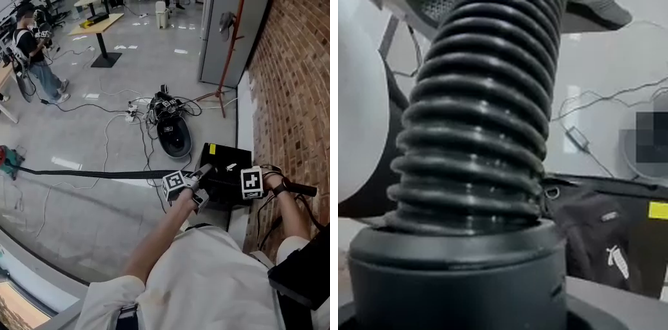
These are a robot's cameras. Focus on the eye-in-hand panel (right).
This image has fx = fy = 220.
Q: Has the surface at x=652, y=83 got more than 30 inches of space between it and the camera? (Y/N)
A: Y
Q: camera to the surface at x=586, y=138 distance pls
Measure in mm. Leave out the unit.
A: 1048
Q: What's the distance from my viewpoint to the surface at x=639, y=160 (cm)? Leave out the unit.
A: 98.3
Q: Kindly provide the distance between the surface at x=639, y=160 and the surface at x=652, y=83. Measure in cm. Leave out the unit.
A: 44.2
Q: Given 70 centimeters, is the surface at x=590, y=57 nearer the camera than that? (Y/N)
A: N
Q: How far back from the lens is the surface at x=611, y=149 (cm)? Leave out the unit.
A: 103.0
